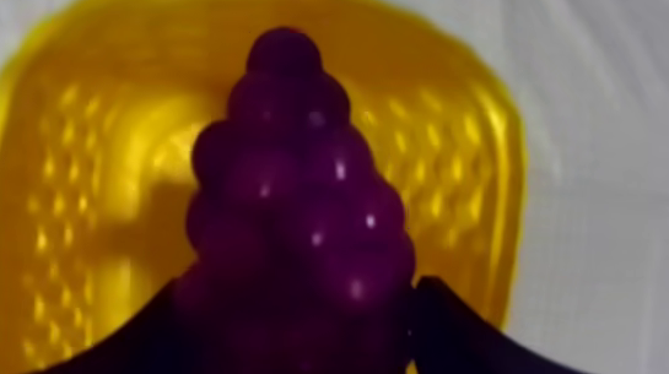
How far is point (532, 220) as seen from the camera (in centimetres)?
27.5

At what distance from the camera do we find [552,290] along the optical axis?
28.3cm

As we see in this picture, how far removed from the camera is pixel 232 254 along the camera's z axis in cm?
10.4

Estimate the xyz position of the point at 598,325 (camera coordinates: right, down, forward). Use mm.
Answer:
(191, 100, 296)

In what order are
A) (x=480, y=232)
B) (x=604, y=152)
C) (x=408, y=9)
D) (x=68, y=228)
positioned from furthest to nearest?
(x=604, y=152), (x=408, y=9), (x=480, y=232), (x=68, y=228)

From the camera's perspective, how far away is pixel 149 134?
0.217m

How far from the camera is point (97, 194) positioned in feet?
0.584

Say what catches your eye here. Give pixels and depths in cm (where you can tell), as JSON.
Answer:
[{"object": "grapes", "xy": [296, 238]}, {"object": "yellow basket", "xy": [58, 225], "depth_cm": 15.2}]

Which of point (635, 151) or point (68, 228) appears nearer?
point (68, 228)

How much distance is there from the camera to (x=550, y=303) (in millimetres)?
283

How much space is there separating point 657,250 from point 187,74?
1.149ft

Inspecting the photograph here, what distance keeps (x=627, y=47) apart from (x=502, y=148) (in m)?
0.219

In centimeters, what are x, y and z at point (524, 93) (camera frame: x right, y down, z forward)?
(11.6, -5.7, 27.1)

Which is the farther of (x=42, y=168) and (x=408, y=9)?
(x=408, y=9)

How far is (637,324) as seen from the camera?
0.308 meters

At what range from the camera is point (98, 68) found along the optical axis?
150 millimetres

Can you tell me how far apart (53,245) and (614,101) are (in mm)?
340

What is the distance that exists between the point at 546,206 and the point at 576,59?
0.332 feet
